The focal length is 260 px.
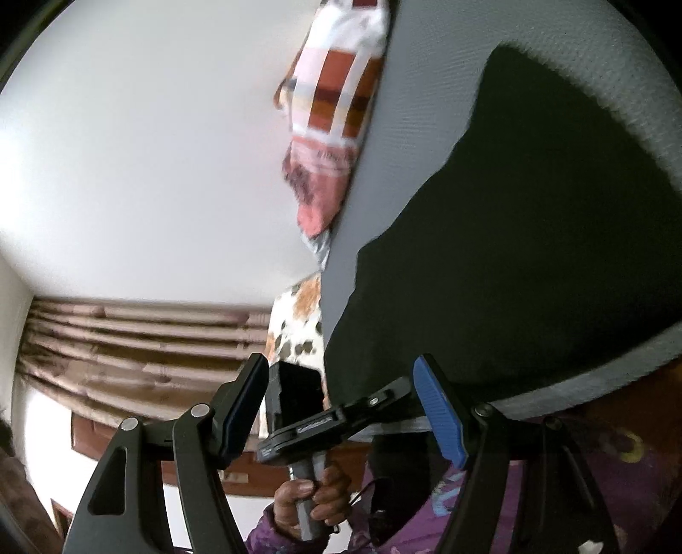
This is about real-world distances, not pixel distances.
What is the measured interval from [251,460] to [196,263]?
2.942 feet

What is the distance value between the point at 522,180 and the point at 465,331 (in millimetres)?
101

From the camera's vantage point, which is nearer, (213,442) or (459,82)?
(213,442)

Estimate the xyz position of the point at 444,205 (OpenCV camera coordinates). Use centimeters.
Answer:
(7.9, -6.6, 18.3)

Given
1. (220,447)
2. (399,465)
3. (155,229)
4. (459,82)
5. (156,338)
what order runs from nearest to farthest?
(220,447) < (459,82) < (399,465) < (155,229) < (156,338)

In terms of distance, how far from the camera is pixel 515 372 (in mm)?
114

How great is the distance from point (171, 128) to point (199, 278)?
0.664m

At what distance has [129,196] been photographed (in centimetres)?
60.8

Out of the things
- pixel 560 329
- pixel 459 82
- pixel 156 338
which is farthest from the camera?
pixel 156 338

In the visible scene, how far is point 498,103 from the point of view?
0.363 ft

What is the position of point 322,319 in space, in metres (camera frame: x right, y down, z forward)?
(-0.059, 0.089, 0.815)

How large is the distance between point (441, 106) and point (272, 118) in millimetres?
482

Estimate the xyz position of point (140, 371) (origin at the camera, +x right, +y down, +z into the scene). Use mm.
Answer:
(-962, 382, 937)

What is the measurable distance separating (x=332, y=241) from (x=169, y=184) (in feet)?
1.742

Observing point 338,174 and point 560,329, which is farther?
point 338,174

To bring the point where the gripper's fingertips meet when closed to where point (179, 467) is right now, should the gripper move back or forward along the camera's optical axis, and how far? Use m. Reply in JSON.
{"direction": "back", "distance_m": 0.081}

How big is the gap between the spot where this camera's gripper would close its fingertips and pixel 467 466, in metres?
0.082

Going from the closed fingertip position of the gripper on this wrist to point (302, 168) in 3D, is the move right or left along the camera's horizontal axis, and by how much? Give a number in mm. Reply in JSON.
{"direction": "left", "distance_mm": 80}

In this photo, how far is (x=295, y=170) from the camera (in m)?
0.519

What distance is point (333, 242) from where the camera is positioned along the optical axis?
658mm

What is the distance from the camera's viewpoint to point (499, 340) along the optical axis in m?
0.128

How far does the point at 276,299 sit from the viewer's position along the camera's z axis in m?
1.063

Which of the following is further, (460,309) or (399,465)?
(399,465)

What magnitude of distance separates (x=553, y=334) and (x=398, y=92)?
32.9 centimetres

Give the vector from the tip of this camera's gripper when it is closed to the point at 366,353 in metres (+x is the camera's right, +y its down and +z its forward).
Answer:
(0.032, 0.044, 0.203)

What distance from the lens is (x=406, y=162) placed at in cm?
26.1

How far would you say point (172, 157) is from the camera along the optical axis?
543 millimetres
